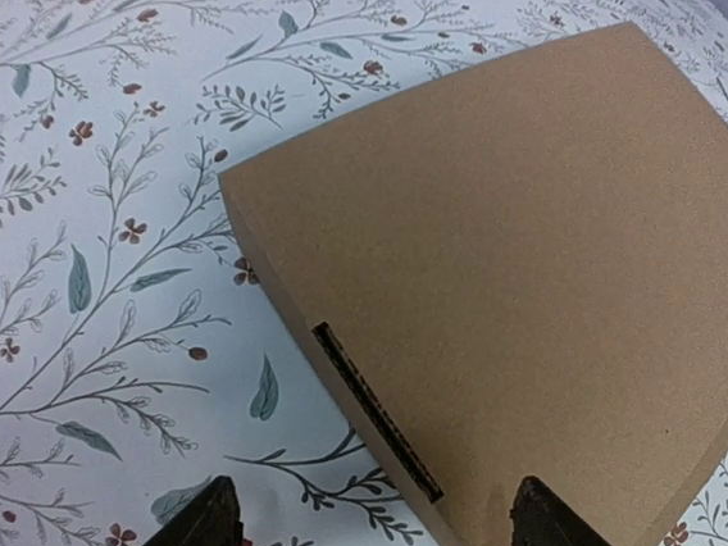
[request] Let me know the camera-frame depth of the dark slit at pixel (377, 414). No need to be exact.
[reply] 115 mm
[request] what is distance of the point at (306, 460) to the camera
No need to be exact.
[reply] 164 mm
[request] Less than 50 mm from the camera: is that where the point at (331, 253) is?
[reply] no
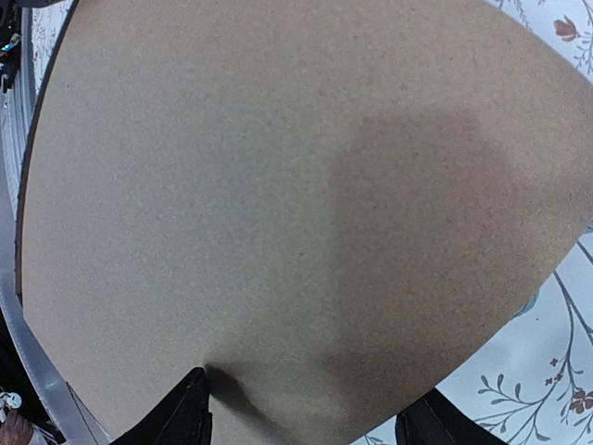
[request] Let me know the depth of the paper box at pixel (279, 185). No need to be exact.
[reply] 76 mm
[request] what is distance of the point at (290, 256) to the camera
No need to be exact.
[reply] 76 mm
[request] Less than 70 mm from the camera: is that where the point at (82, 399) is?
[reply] no
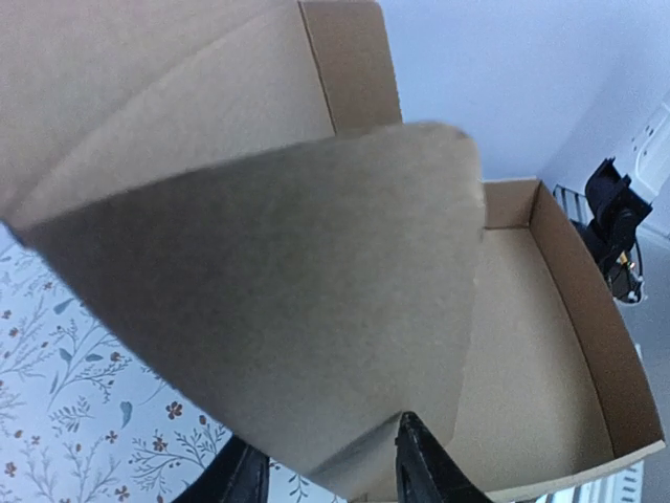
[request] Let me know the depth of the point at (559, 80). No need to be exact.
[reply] 464 mm
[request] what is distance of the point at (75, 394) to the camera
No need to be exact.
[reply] 273 mm
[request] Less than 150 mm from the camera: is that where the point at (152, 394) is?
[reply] no
